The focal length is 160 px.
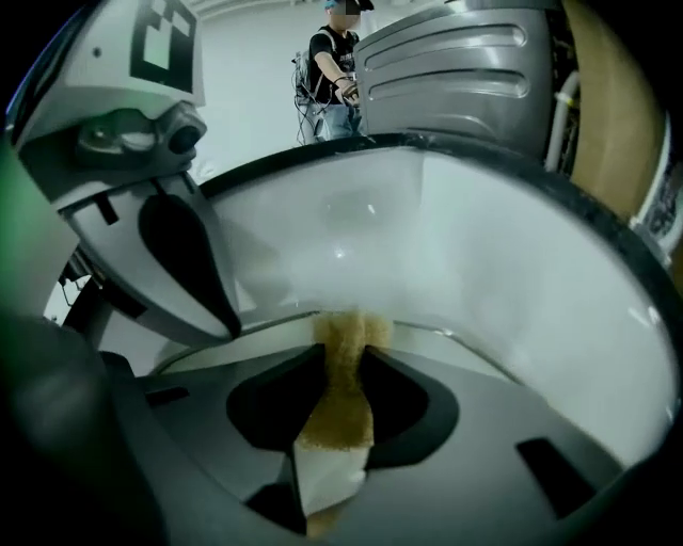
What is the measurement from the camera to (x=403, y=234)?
16.4 cm

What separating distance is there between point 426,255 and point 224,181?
8.18 inches

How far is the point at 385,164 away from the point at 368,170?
0.020m

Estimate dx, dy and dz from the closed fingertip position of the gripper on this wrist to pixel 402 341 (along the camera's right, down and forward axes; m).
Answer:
(0.062, 0.013, 0.029)

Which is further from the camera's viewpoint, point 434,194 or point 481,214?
point 434,194

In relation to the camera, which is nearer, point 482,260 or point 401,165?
point 482,260

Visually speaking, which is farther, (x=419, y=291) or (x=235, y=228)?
(x=419, y=291)

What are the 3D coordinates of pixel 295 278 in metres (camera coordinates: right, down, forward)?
(-0.043, 0.008, 0.141)

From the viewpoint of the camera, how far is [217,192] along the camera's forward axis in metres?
0.110

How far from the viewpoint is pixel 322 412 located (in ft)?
0.287

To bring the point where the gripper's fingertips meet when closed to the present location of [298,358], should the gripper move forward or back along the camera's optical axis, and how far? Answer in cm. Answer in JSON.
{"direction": "back", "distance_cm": 3.0}

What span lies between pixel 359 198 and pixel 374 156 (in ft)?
0.149

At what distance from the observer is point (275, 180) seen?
12.4 cm

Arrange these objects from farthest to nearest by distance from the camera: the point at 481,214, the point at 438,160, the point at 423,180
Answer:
1. the point at 423,180
2. the point at 438,160
3. the point at 481,214

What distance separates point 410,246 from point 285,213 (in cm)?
12.9

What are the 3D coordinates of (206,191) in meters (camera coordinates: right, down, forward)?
(-0.116, -0.067, 0.105)

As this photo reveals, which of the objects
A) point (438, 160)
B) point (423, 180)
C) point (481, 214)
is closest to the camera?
point (481, 214)

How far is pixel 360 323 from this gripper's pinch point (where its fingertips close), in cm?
2.5

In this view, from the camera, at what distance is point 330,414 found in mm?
86

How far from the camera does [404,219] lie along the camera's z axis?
164 millimetres

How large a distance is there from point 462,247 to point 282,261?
16.9 centimetres

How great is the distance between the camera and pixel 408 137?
13.3 centimetres

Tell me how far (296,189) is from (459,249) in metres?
0.163

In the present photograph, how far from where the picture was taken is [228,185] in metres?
0.112

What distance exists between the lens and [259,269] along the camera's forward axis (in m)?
0.136

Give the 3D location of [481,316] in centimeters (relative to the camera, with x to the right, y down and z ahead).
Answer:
(13.2, 4.4, 12.2)

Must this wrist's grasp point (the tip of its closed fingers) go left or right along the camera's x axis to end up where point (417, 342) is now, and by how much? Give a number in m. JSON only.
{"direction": "right", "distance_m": 0.076}
